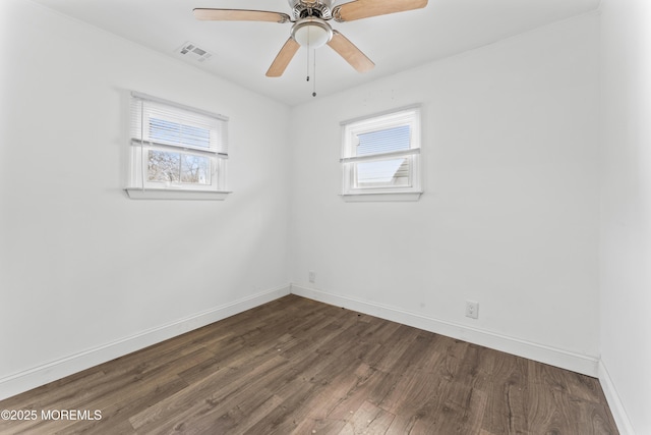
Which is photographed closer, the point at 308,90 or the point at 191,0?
the point at 191,0

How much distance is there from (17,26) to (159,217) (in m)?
1.43

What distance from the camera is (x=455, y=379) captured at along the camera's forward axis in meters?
1.76

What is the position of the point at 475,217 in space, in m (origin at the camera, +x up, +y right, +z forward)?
(0.00, 1.27, 2.22)

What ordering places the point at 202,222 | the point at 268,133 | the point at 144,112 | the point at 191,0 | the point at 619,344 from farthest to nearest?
the point at 268,133, the point at 202,222, the point at 144,112, the point at 191,0, the point at 619,344

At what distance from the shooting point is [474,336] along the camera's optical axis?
2.21 meters

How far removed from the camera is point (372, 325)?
257cm

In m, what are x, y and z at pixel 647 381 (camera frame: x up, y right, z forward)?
(-0.68, 1.34, 1.08)

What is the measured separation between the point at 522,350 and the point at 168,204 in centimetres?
315

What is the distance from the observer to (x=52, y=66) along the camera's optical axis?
68.9 inches

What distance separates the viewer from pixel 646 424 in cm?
108

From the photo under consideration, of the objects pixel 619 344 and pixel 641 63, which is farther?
pixel 619 344

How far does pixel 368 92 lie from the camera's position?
280cm

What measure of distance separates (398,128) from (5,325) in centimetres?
330

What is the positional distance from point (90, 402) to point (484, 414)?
2277mm

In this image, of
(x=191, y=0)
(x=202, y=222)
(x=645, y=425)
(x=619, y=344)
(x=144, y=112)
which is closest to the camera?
(x=645, y=425)

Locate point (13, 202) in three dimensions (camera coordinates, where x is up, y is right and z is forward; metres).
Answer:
(0.09, -1.93, 1.62)

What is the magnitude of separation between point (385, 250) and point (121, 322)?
7.76ft

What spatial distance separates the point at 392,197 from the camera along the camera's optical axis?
2.66 m

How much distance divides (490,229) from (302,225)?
2.08m

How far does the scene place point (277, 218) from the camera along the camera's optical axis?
11.0ft

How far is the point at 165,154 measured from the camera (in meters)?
2.33

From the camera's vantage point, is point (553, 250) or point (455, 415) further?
point (553, 250)
